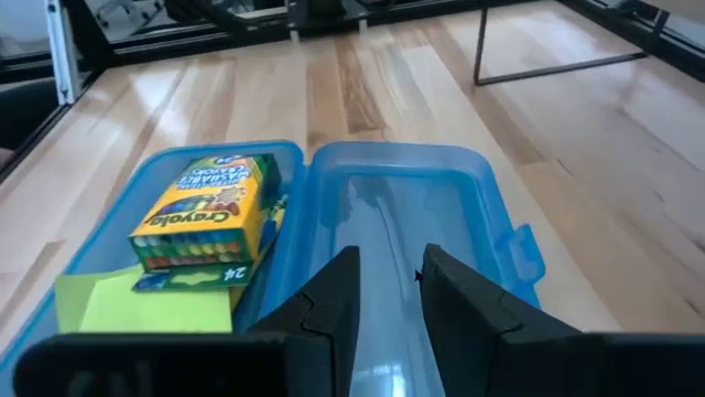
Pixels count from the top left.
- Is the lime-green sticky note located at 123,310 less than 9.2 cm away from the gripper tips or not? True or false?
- false
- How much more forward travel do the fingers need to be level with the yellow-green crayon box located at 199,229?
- Measured along the approach axis, the fingertips are short of the yellow-green crayon box located at 199,229 by 9.2 cm.
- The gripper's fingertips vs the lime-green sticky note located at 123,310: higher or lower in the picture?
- In the picture, the gripper's fingertips appear higher than the lime-green sticky note located at 123,310.
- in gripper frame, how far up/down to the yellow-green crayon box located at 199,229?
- For the arm to point straight at the yellow-green crayon box located at 199,229, its up/down shift in the end effector's frame is 3.3 cm down.
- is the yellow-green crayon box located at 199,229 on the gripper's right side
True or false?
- false
